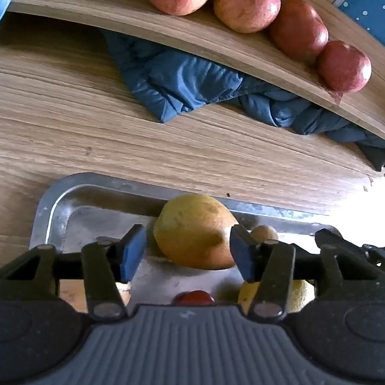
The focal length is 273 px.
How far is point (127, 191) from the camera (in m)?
0.192
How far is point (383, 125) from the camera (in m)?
0.308
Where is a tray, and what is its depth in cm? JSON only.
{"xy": [49, 222], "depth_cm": 16.0}
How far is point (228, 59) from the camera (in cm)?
23.3
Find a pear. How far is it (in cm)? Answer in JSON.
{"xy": [195, 233], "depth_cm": 16.5}
